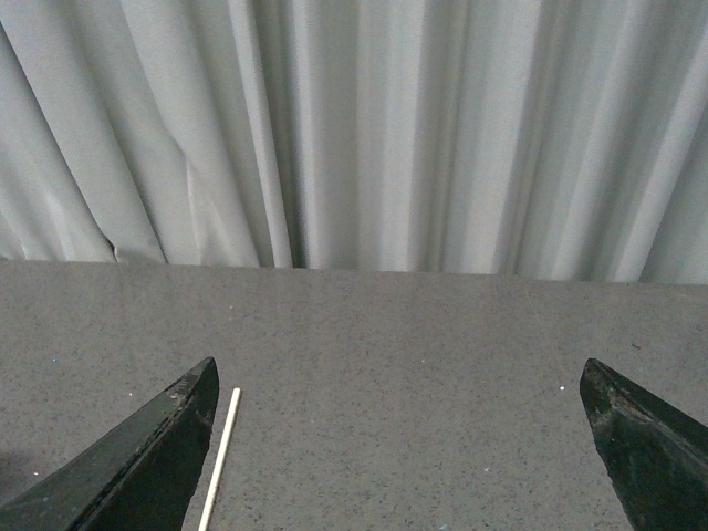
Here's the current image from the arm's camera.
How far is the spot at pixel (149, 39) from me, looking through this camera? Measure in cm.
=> ~52.2 cm
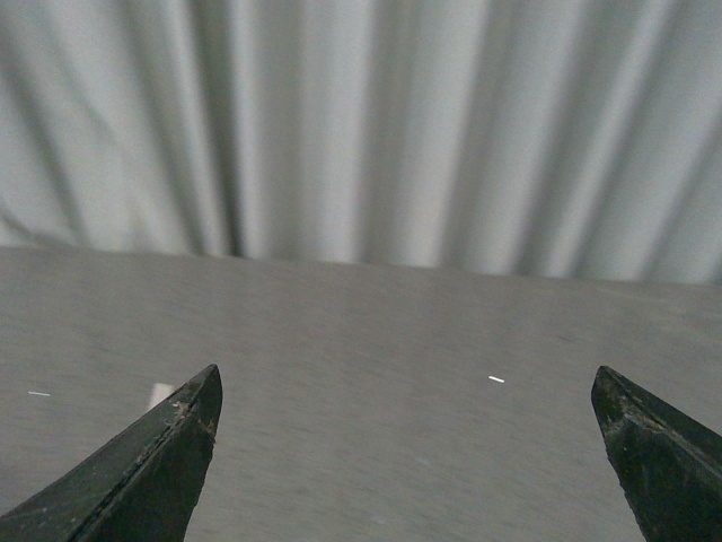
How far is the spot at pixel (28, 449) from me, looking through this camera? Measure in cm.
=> ~38.1 cm
